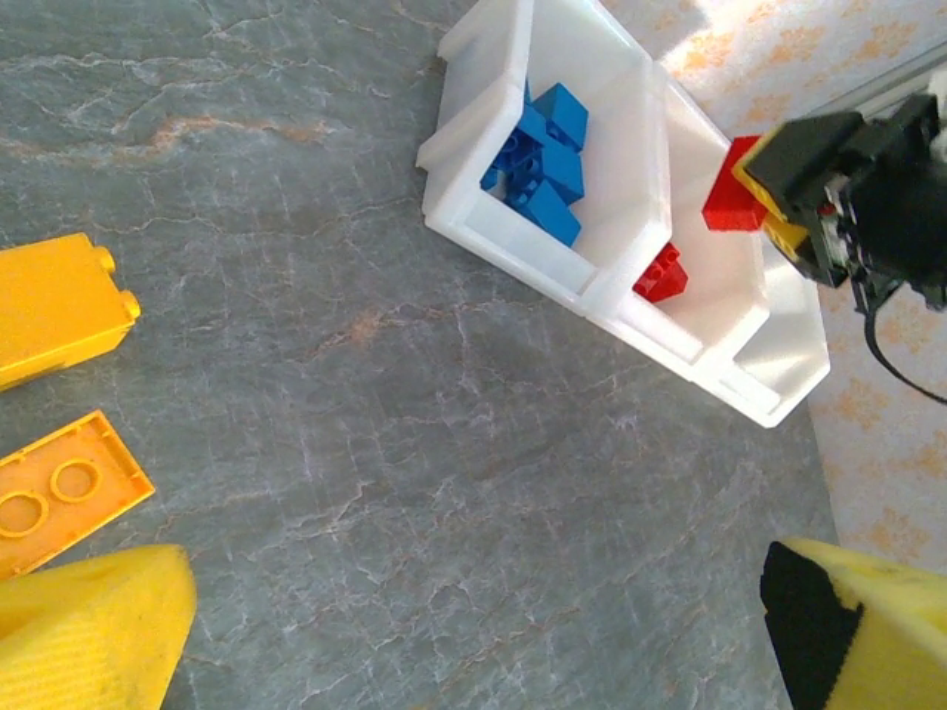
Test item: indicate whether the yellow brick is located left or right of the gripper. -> Left.
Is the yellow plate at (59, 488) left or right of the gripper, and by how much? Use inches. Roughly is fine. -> 5 in left.
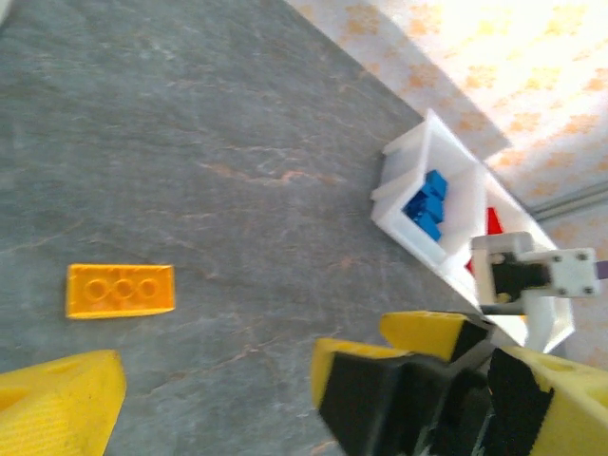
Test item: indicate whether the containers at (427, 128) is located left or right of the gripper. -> Right.
